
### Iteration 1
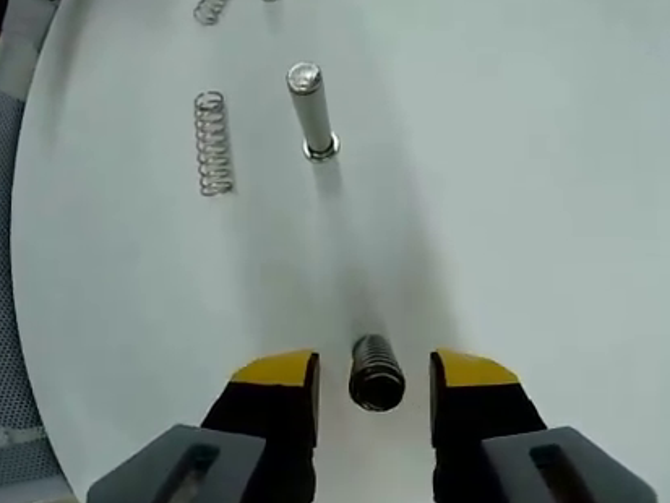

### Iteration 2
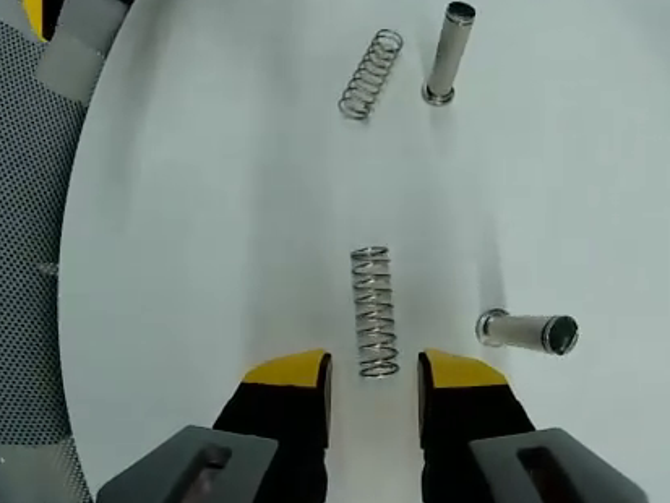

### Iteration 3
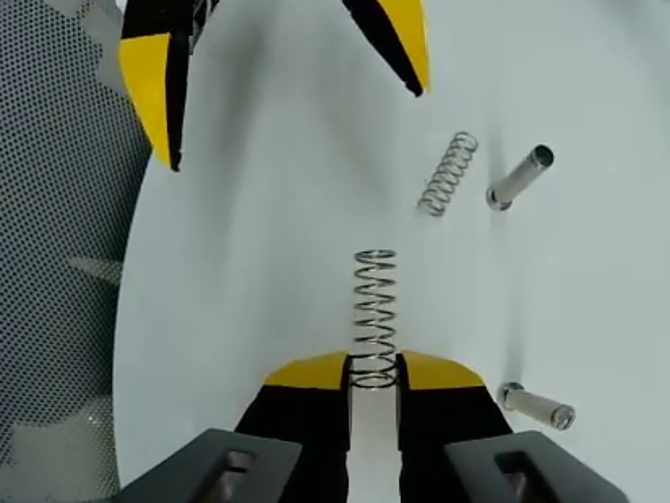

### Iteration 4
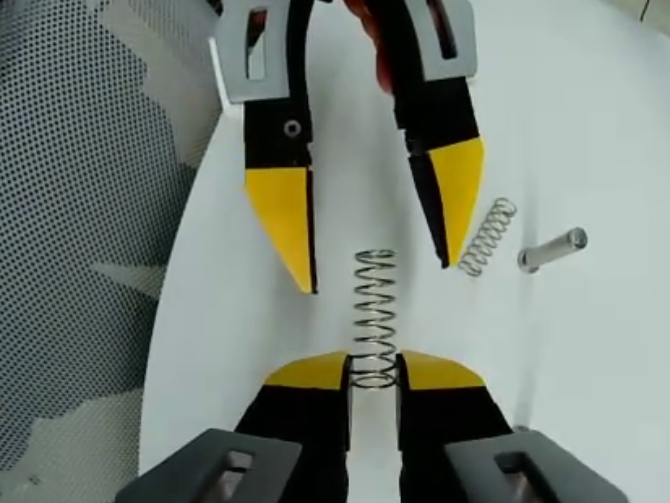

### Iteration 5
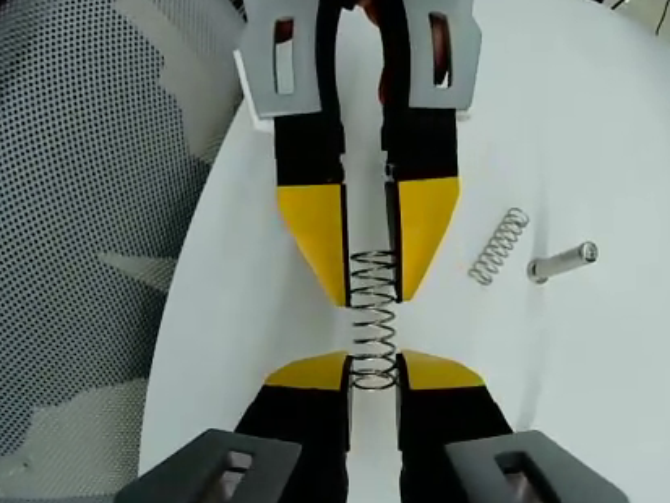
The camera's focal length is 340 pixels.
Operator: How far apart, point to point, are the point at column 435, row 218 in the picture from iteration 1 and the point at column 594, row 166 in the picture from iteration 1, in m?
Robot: 0.100 m
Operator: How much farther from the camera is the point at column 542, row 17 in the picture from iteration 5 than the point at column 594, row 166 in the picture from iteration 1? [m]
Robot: 0.104 m
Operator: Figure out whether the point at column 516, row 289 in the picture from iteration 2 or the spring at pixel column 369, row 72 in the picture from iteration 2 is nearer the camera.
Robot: the point at column 516, row 289 in the picture from iteration 2
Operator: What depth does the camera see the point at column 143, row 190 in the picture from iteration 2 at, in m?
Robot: 0.160 m
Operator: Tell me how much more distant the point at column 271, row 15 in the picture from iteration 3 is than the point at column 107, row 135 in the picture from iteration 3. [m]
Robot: 0.030 m
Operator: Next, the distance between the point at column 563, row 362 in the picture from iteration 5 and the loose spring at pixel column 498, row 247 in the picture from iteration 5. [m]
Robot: 0.091 m
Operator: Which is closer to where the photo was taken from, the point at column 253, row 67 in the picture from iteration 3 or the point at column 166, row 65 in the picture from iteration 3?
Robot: the point at column 166, row 65 in the picture from iteration 3
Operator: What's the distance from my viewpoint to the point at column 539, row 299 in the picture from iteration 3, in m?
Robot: 0.173 m
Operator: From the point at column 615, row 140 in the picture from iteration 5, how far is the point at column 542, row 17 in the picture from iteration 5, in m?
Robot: 0.158 m
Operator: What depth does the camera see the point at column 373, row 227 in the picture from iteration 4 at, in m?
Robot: 0.206 m
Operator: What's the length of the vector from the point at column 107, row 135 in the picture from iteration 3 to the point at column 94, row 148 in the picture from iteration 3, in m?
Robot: 0.015 m
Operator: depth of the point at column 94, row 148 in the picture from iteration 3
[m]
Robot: 0.190 m
